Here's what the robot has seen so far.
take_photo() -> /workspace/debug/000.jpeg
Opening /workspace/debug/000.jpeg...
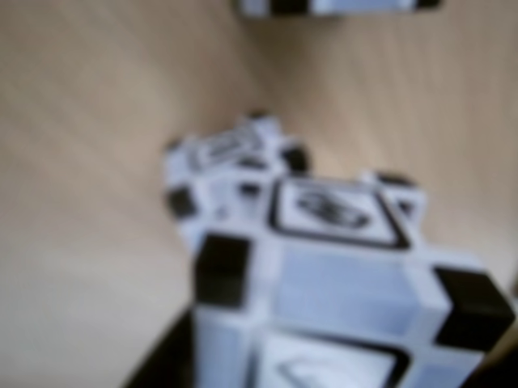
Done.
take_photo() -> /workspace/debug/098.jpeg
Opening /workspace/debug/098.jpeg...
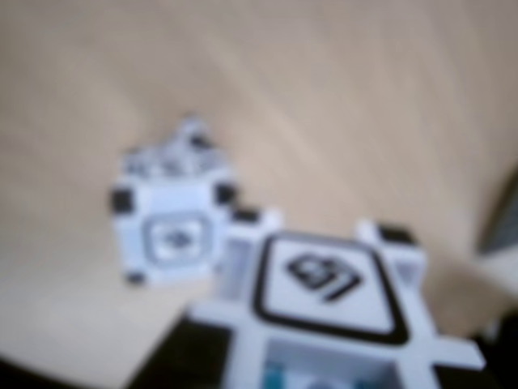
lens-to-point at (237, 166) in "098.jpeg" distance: 212 mm
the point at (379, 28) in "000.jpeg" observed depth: 103 mm
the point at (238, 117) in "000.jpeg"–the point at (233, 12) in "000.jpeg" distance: 56 mm
